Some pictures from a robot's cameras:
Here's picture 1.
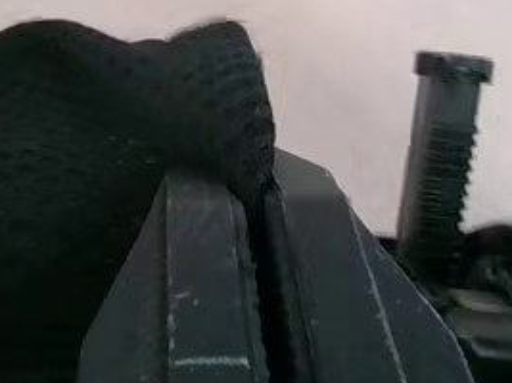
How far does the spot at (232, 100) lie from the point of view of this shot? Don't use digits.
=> nine centimetres
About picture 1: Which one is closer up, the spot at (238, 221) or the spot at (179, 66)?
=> the spot at (238, 221)
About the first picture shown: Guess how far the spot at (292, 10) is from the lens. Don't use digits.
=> twenty-seven centimetres
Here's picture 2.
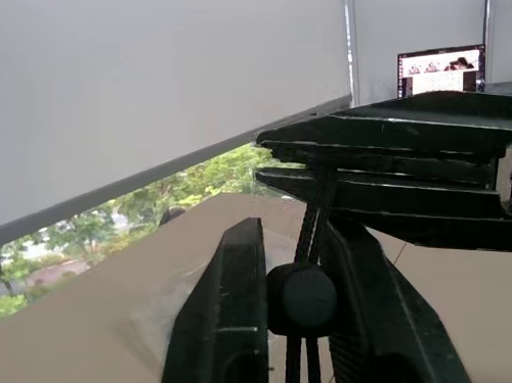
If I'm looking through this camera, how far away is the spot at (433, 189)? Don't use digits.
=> eight centimetres
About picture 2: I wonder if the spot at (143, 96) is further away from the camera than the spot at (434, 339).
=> yes
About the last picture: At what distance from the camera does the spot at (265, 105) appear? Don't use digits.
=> one hundred four centimetres
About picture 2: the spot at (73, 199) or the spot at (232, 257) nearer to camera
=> the spot at (232, 257)
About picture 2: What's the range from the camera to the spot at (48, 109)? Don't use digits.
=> sixty-two centimetres
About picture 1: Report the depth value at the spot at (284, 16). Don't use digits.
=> twenty-six centimetres
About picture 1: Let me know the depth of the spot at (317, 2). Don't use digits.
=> twenty-eight centimetres
